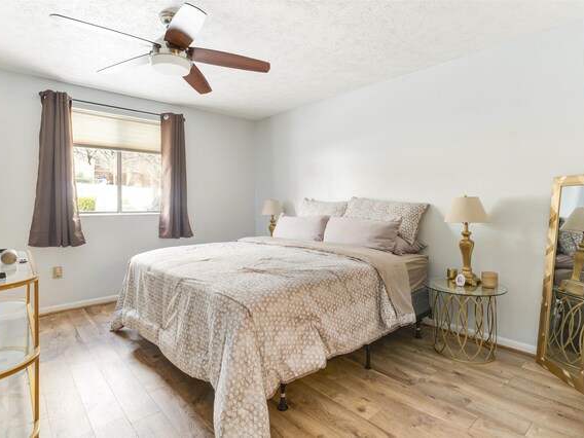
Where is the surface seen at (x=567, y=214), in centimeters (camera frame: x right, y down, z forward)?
(184, -3, 222)

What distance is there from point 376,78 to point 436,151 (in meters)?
0.96

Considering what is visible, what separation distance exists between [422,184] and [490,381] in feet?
5.58

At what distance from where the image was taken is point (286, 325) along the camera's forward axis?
1664 mm

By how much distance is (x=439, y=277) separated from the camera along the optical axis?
291cm

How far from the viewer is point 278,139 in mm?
4666

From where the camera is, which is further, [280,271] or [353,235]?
[353,235]

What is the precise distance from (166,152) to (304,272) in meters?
2.81

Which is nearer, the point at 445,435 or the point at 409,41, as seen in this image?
the point at 445,435

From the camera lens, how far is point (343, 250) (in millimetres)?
2610

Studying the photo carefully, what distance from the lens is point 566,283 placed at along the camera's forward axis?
2.20m

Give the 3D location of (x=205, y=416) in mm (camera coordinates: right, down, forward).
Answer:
(-450, 1024, 1691)

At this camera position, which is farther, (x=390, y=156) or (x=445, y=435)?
(x=390, y=156)

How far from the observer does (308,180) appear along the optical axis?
425cm

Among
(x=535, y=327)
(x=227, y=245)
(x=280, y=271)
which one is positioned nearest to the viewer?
(x=280, y=271)

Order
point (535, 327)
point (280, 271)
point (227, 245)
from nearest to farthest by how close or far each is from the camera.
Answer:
point (280, 271)
point (535, 327)
point (227, 245)

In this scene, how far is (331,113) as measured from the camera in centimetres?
390

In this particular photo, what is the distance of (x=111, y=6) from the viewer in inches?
80.9

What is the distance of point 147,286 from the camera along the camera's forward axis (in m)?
2.35

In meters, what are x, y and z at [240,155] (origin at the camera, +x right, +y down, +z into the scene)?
(-0.77, -0.94, 4.88)

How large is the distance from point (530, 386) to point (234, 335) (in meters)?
1.85

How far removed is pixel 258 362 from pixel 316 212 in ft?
7.98

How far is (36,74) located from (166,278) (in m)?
2.61
